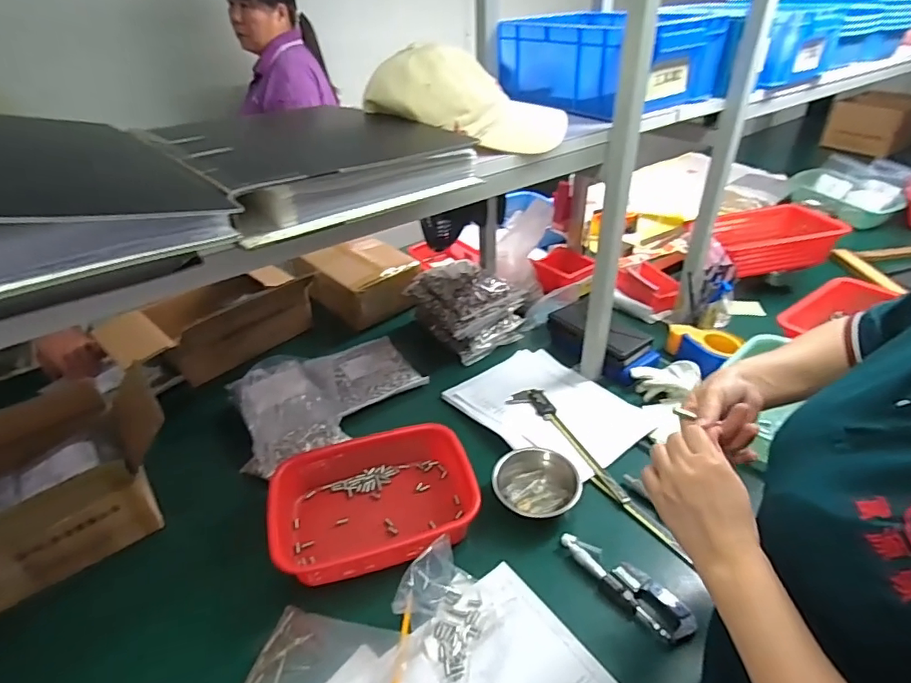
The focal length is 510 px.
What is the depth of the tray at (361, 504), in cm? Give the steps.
Opposite edges: (267, 540), (477, 480)
Actual size: about 33.6 cm
Size in the image = sqrt((477 - 267)^2 + (540 - 480)^2) = 218 px
Depth = focal length * actual size / size in the image = 510 * 33.6 / 218 = 78.6 cm
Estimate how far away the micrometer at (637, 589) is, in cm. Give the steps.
Opposite edges: (563, 533), (692, 638)
Actual size: about 22.4 cm
Size in the image = sqrt((692 - 563)^2 + (638 - 533)^2) = 166 px
Depth = focal length * actual size / size in the image = 510 * 22.4 / 166 = 68.8 cm
